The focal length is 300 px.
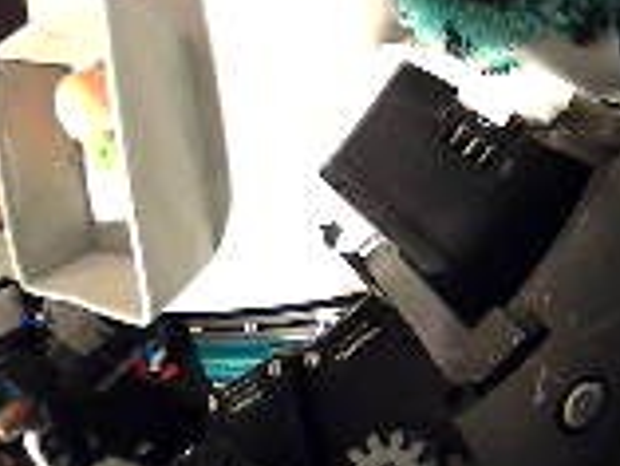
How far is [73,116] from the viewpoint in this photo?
0.888 feet

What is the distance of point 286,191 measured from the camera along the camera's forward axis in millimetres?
370

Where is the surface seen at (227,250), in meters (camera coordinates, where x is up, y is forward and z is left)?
(-0.027, 0.409, 0.111)

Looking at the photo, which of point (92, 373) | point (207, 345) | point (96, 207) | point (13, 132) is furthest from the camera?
point (92, 373)

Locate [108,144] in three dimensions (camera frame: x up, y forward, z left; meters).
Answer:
(0.108, 0.326, 0.268)

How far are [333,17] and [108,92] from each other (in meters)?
0.30

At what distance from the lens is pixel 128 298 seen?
0.29 meters

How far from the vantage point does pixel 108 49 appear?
0.564 ft

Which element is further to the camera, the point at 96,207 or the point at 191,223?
the point at 96,207

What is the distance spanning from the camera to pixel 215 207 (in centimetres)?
38.7

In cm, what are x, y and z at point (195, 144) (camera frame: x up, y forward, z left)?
(10.6, 33.6, 13.8)

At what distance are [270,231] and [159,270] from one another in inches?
6.18

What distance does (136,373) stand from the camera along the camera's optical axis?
1185 millimetres

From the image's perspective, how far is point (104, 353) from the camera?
0.79 m

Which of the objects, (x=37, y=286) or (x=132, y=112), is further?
(x=37, y=286)

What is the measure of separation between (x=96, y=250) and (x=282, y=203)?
12.58 inches

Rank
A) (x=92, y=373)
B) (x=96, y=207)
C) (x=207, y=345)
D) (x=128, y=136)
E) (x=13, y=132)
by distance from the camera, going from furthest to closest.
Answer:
(x=92, y=373)
(x=207, y=345)
(x=96, y=207)
(x=13, y=132)
(x=128, y=136)

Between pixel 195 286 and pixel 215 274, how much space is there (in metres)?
0.04

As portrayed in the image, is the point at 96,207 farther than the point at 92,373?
No

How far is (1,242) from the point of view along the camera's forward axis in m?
0.69

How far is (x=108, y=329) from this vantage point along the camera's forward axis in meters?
0.96

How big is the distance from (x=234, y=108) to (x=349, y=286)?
26.9cm

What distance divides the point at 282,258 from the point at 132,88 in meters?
0.28
